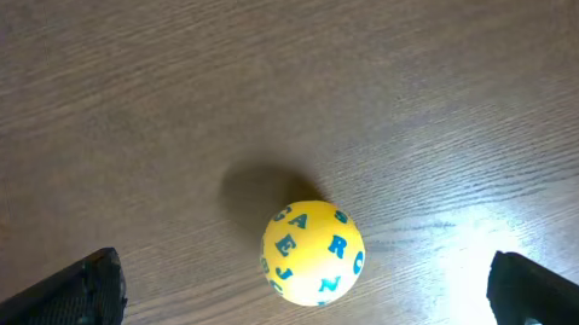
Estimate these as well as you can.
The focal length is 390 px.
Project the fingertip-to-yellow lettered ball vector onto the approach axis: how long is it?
approx. 4.2 inches
